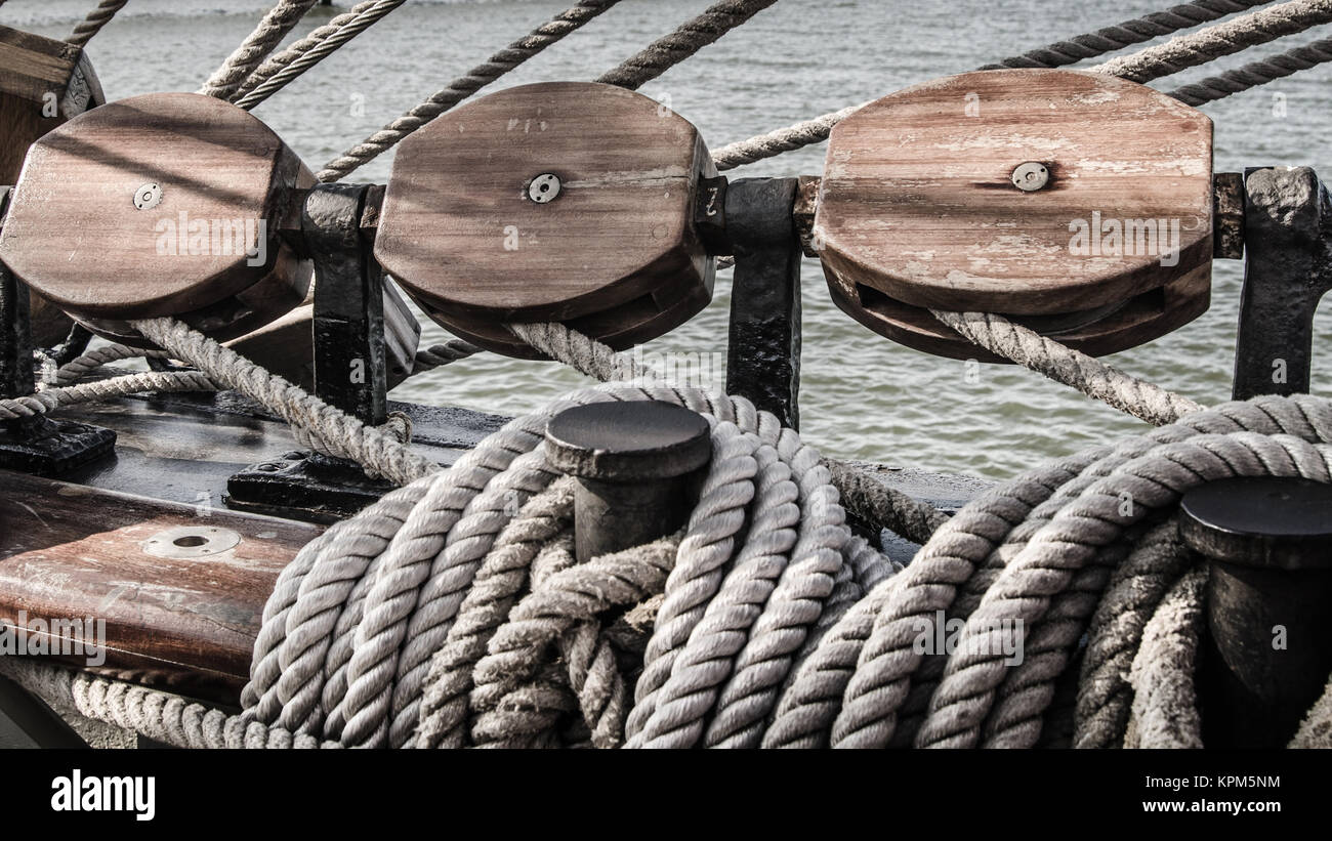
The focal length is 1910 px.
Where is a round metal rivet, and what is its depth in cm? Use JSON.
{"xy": [191, 542], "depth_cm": 117.6}
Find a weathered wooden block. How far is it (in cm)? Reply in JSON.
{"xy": [1025, 237], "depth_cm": 113.7}
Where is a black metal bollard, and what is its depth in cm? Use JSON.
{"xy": [627, 470], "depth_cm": 92.5}
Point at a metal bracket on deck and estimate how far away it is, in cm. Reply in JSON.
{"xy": [336, 356], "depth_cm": 133.9}
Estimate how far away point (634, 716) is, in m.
0.93
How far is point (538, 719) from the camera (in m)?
0.96
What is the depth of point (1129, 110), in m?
1.17
